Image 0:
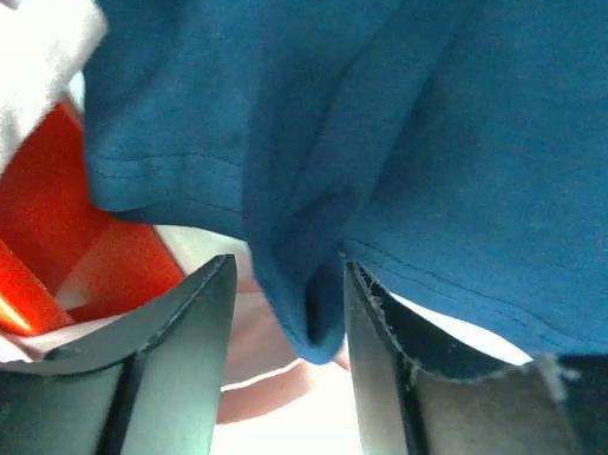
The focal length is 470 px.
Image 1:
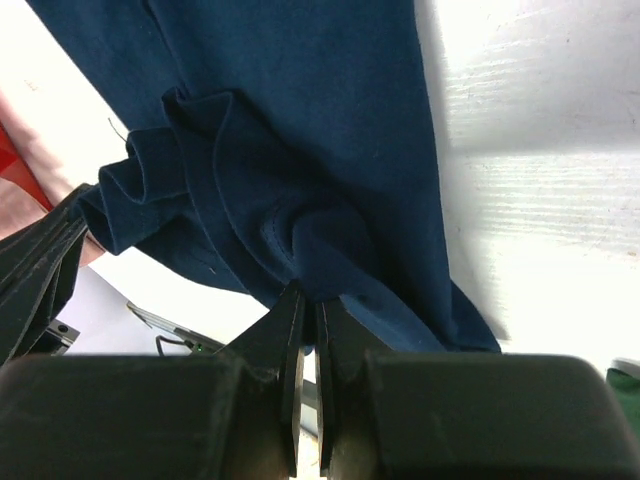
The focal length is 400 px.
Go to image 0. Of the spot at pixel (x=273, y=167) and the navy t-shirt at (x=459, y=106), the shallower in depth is the navy t-shirt at (x=459, y=106).
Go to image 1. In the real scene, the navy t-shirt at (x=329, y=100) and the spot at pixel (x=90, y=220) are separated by 14.0 centimetres, point to point.
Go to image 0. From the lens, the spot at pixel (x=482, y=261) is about 16.3 centimetres away.
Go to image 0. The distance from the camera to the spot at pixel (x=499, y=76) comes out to 12.2 centimetres.
